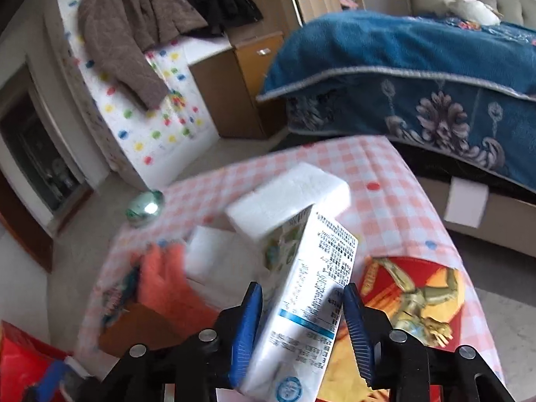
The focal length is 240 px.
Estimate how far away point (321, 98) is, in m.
0.420
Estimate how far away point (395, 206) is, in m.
0.220
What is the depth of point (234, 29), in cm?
113.4
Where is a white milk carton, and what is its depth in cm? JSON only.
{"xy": [308, 254], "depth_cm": 11.6}
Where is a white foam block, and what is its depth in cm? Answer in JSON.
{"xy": [265, 209], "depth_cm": 21.0}
